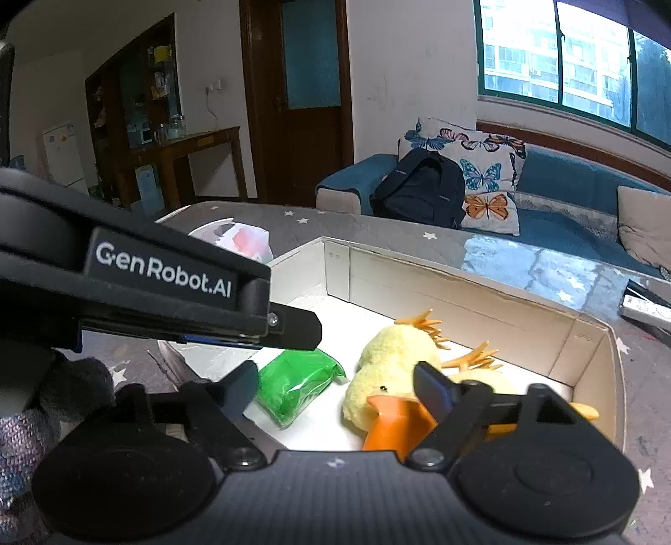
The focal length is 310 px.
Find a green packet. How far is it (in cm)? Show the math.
Pixel: (294, 377)
Opposite edges: (278, 356), (312, 399)
Size in pixels = √((312 - 278)² + (399 - 356)²) = 55 px
Actual size ≈ 4.1 cm
Distance = focal length · actual size / size in pixels = 310 · 4.1 / 55 = 23.1 cm
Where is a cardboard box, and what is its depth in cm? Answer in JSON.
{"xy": [357, 286], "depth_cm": 30.6}
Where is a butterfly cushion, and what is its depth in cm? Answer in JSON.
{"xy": [492, 211], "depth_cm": 124.2}
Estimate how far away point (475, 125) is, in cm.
151.9
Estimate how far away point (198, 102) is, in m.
2.080
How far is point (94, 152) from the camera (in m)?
2.857
